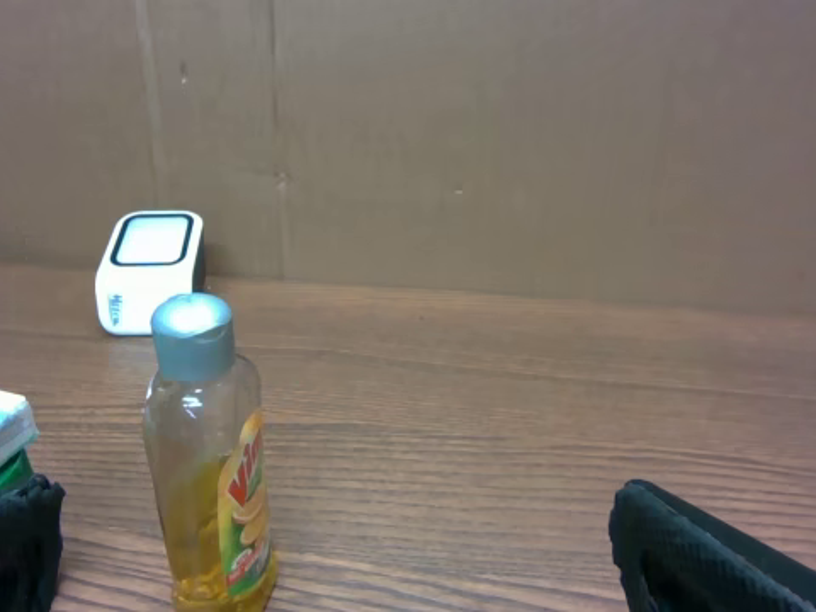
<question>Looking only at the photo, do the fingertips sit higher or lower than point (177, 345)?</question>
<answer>Lower.</answer>
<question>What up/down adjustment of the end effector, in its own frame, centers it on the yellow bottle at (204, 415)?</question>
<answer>0.059 m down.</answer>
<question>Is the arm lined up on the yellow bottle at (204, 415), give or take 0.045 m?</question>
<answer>No.</answer>
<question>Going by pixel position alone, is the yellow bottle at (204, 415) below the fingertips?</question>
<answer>No.</answer>
